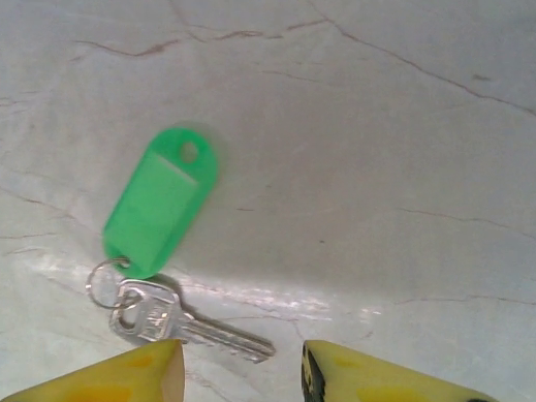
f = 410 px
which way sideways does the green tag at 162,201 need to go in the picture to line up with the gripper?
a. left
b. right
b
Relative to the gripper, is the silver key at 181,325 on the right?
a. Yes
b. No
b
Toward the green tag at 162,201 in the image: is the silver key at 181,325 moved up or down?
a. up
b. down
a
